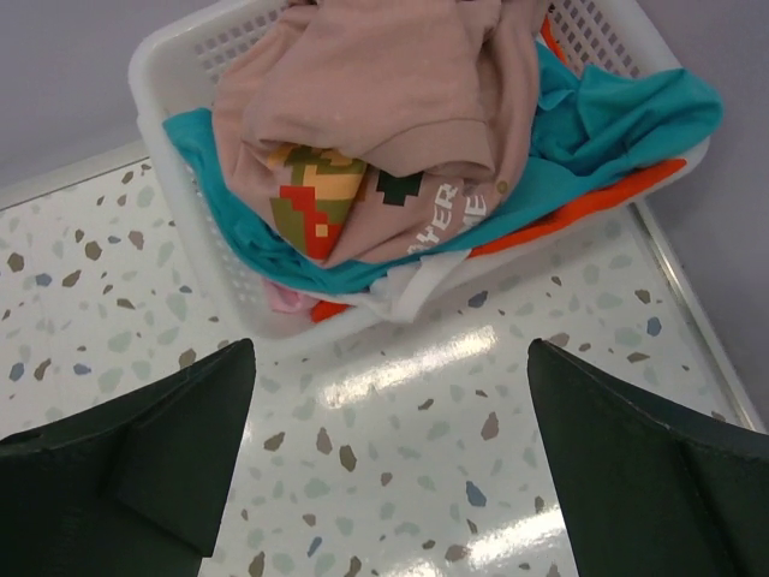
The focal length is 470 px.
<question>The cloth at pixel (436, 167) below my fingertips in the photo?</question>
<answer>No.</answer>
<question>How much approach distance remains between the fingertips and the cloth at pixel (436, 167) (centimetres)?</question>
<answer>13.1 cm.</answer>
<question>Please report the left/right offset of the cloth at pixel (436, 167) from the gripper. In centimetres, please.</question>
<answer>Right 2.4 cm.</answer>
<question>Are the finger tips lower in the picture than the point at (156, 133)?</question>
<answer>Yes.</answer>
